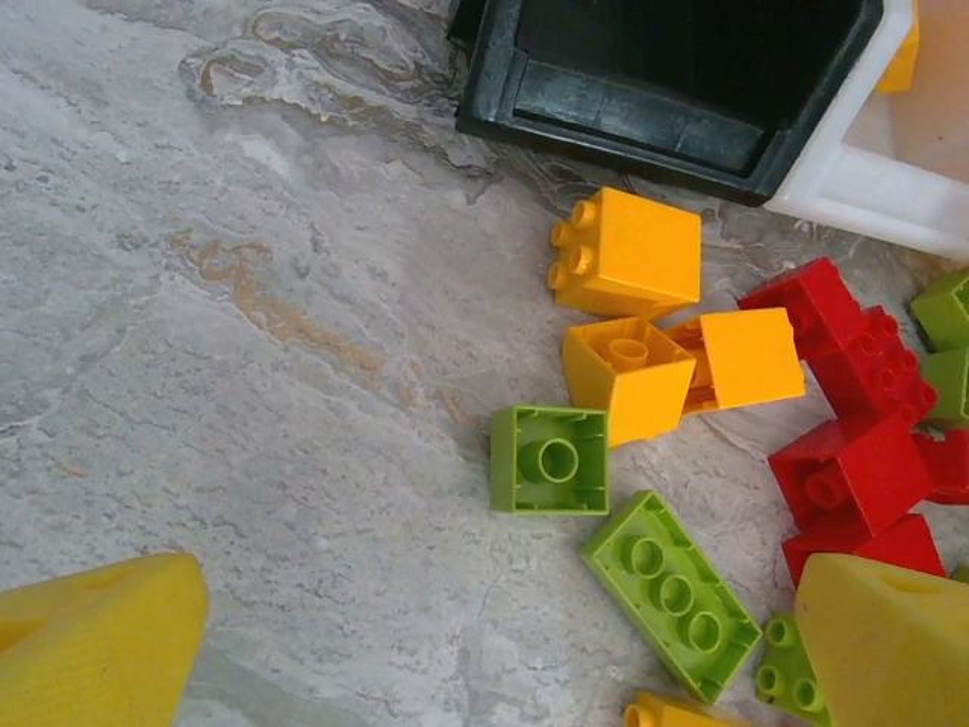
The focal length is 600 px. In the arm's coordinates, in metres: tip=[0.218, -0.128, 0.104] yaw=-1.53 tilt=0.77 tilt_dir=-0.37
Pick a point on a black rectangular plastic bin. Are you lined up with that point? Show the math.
Black rectangular plastic bin: pixel (651, 97)
Where the gripper would land if it went straight down: (389, 552)
Error right in the image ≈ 0.069 m
Error up in the image ≈ 0.141 m
Image right, in the arm's axes = (cos(yaw), sin(yaw)) = (cos(-1.53), sin(-1.53)) = (0.041, -0.999)
Image up, in the arm's axes = (-sin(yaw), cos(yaw)) = (0.999, 0.041)
Move = error right · image right + error up · image up = 0.069 · (0.041, -0.999) + 0.141 · (0.999, 0.041) = (0.144, -0.063) m
New position = tip + move = (0.218, -0.128) + (0.144, -0.063) = (0.362, -0.191) m
Distance to move = √(0.144² + (-0.063)²) = 0.157 m
Lined up (within 0.02 m)? 0.157 ≥ 0.02, so no
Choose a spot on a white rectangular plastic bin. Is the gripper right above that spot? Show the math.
White rectangular plastic bin: pixel (880, 170)
Where the gripper would land if it went straight down: (389, 552)
Error right in the image ≈ 0.169 m
Error up in the image ≈ 0.135 m
Image right, in the arm's axes = (cos(yaw), sin(yaw)) = (cos(-1.53), sin(-1.53)) = (0.041, -0.999)
Image up, in the arm's axes = (-sin(yaw), cos(yaw)) = (0.999, 0.041)
Move = error right · image right + error up · image up = 0.169 · (0.041, -0.999) + 0.135 · (0.999, 0.041) = (0.142, -0.163) m
New position = tip + move = (0.218, -0.128) + (0.142, -0.163) = (0.360, -0.291) m
Distance to move = √(0.142² + (-0.163)²) = 0.216 m
Lined up (within 0.02 m)? 0.216 ≥ 0.02, so no
